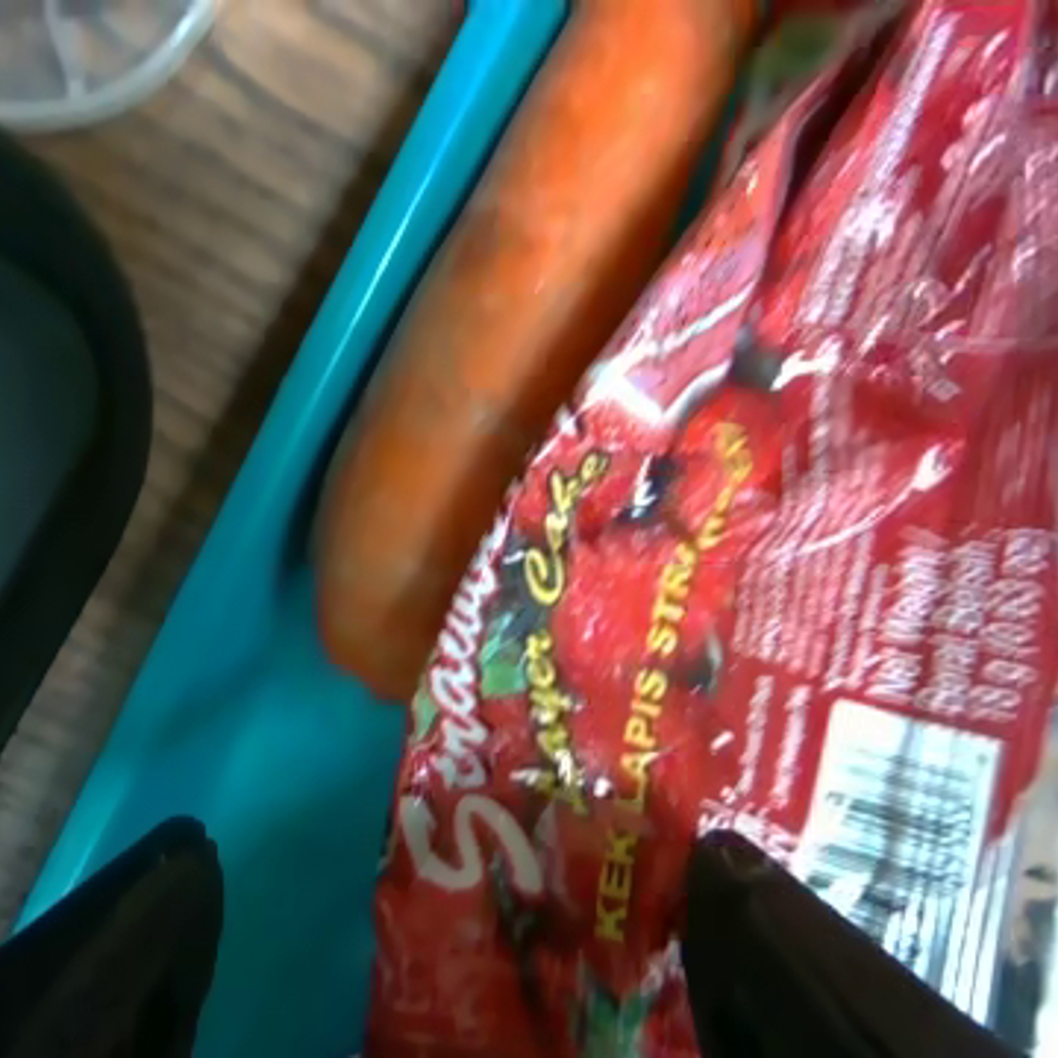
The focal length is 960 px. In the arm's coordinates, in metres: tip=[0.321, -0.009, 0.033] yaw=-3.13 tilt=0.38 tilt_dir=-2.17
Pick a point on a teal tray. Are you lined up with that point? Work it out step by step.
Teal tray: at (248, 733)
Where the gripper would land: (445, 869)
Error right in the image ≈ -0.019 m
Error up in the image ≈ 0.002 m
Image right, in the arm's axes = (cos(yaw), sin(yaw)) = (cos(-3.13), sin(-3.13)) = (-1.000, -0.012)
Image up, in the arm's axes = (-sin(yaw), cos(yaw)) = (0.012, -1.000)
Move = error right × image right + error up × image up = -0.019 × (-1.000, -0.012) + 0.002 × (0.012, -1.000) = (0.019, -0.002) m
New position = tip + move = (0.321, -0.009) + (0.019, -0.002) = (0.340, -0.011) m
Distance to move = √(0.019² + (-0.002)²) = 0.019 m
Lined up (within 0.02 m)? 0.019 < 0.02, so yes
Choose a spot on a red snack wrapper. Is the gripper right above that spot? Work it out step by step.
Red snack wrapper: at (803, 530)
Where the gripper would land: (445, 869)
Error right in the image ≈ 0.041 m
Error up in the image ≈ 0.033 m
Image right, in the arm's axes = (cos(yaw), sin(yaw)) = (cos(-3.13), sin(-3.13)) = (-1.000, -0.012)
Image up, in the arm's axes = (-sin(yaw), cos(yaw)) = (0.012, -1.000)
Move = error right × image right + error up × image up = 0.041 × (-1.000, -0.012) + 0.033 × (0.012, -1.000) = (-0.041, -0.033) m
New position = tip + move = (0.321, -0.009) + (-0.041, -0.033) = (0.280, -0.042) m
Distance to move = √((-0.041)² + (-0.033)²) = 0.053 m
Lined up (within 0.02 m)? 0.053 ≥ 0.02, so no
